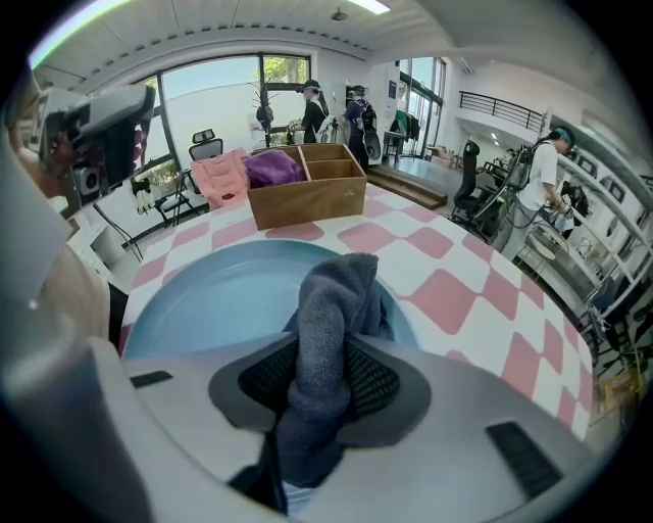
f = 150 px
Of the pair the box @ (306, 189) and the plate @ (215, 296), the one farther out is the box.
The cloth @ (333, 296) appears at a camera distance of 10.1 cm.
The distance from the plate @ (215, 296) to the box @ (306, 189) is 19.4 cm.
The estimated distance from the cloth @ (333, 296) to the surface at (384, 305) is 5.7 cm.
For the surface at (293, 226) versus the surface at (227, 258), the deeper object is the surface at (293, 226).
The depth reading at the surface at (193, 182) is 164.5 cm.
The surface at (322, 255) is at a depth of 16.2 cm.
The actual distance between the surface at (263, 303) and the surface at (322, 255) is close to 8.0 cm.
